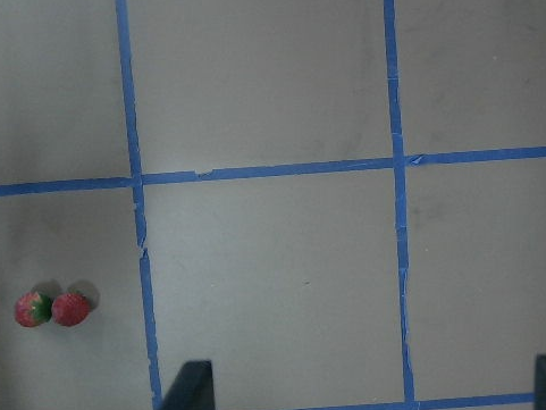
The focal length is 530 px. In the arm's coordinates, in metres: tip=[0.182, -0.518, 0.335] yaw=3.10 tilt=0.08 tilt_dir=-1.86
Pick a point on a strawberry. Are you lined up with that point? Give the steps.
Strawberry: pixel (32, 309)
Spot straight below the gripper: (340, 233)
Offset right in the picture ≈ -0.279 m
Offset up in the picture ≈ -0.059 m
Picture right, in the arm's axes = (cos(yaw), sin(yaw)) = (cos(3.10), sin(3.10)) = (-0.999, 0.042)
Picture up, in the arm's axes = (-sin(yaw), cos(yaw)) = (-0.042, -0.999)
Move = offset right * picture right + offset up * picture up = -0.279 * (-0.999, 0.042) + (-0.059) * (-0.042, -0.999) = (0.281, 0.047) m
Target = tip + move = (0.182, -0.518) + (0.281, 0.047) = (0.463, -0.471) m
Length of the move = sqrt(0.281^2 + 0.047^2) = 0.285 m
Lined up (within 0.02 m)? 0.285 >= 0.02, so no
